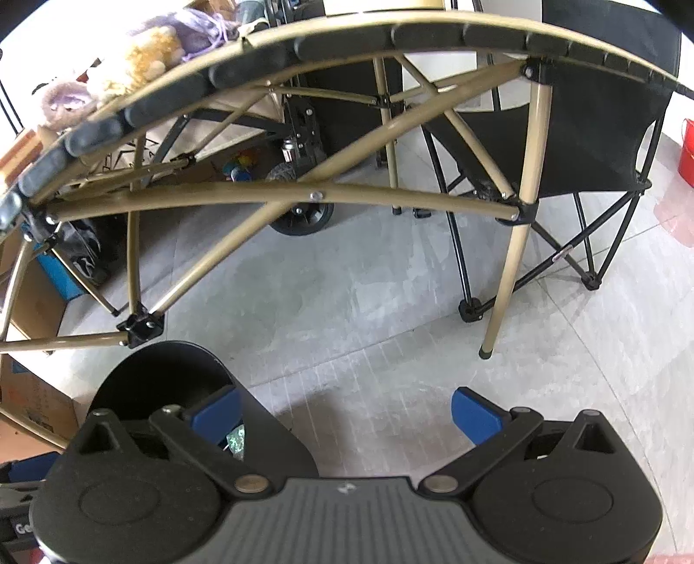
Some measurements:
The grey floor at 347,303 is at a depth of 24.9 in.
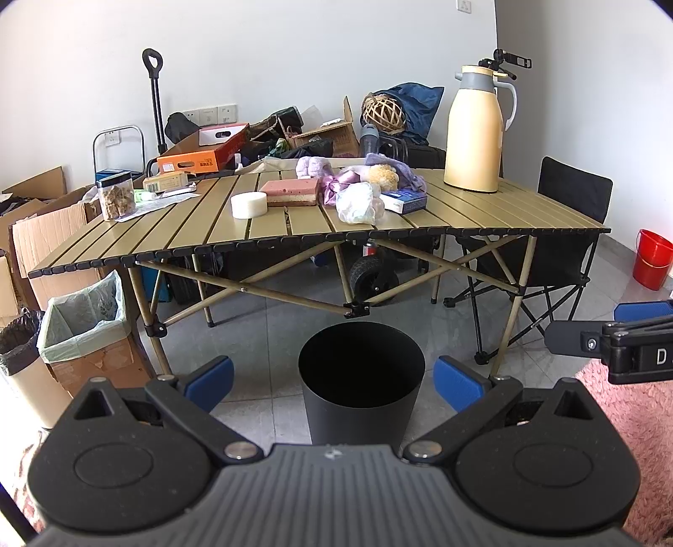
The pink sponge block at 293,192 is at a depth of 20.6 in.
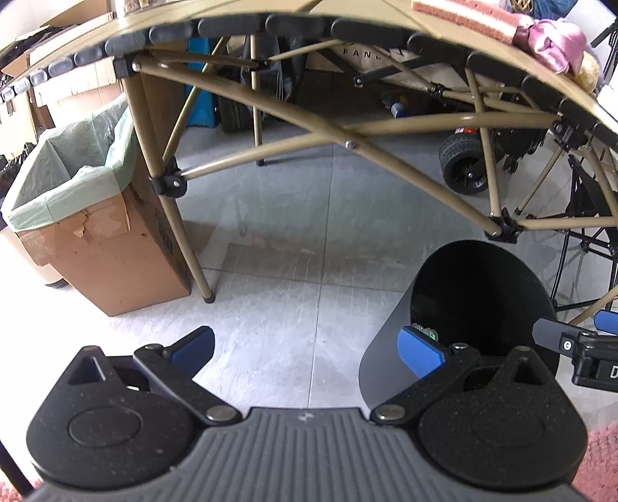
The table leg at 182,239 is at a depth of 14.9 in.
